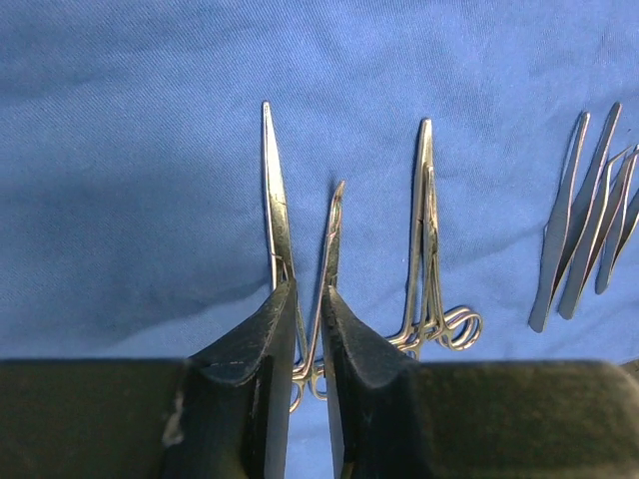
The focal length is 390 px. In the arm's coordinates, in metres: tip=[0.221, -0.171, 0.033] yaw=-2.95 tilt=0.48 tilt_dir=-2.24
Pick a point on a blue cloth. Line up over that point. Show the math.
Blue cloth: at (134, 234)
Going straight down, the gripper lands at: (295, 271)
Gap right in the image ~ -0.054 m
Gap up in the image ~ 0.029 m
Image right, in the arm's axes = (cos(yaw), sin(yaw)) = (cos(-2.95), sin(-2.95)) = (-0.982, -0.190)
Image up, in the arm's axes = (-sin(yaw), cos(yaw)) = (0.190, -0.982)
Move = gap right * image right + gap up * image up = -0.054 * (-0.982, -0.190) + 0.029 * (0.190, -0.982) = (0.059, -0.018) m
Goal = tip + move = (0.221, -0.171) + (0.059, -0.018) = (0.280, -0.189) m
Distance to move = sqrt(0.059**2 + (-0.018)**2) = 0.062 m
Already lined up (within 0.02 m)? 0.062 >= 0.02, so no
